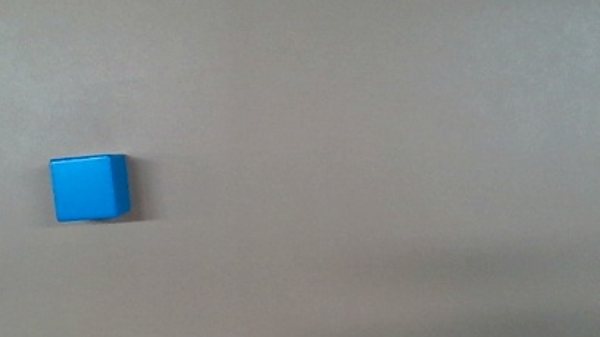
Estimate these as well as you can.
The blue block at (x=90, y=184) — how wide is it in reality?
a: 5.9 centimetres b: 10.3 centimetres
a

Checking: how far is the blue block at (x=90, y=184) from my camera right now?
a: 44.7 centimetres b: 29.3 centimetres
a

